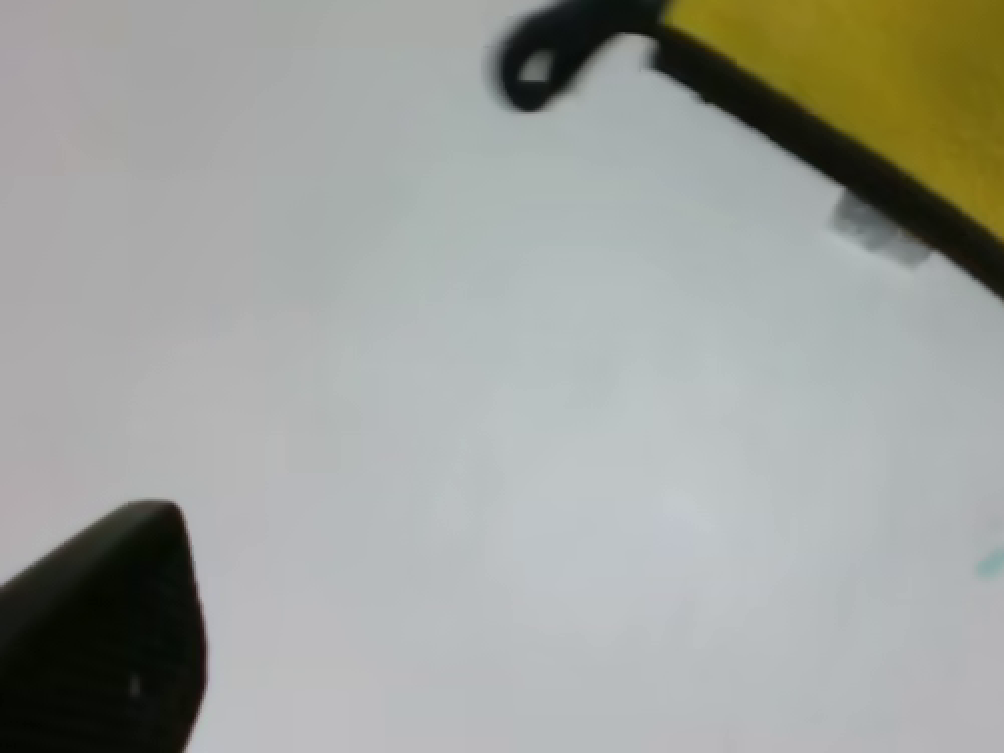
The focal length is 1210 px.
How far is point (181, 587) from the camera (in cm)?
12.0
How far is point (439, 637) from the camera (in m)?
0.354
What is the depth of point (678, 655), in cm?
33.2
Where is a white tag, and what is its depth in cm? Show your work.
Position in the image: (876, 229)
Edges: (835, 207), (920, 261)
Size in the image = sqrt((920 - 835)^2 + (261 - 207)^2) = 101 px
True size ≈ 2.5 cm
Depth = focal length * true size / size in the image = 1210 * 2.5 / 101 = 30.0 cm
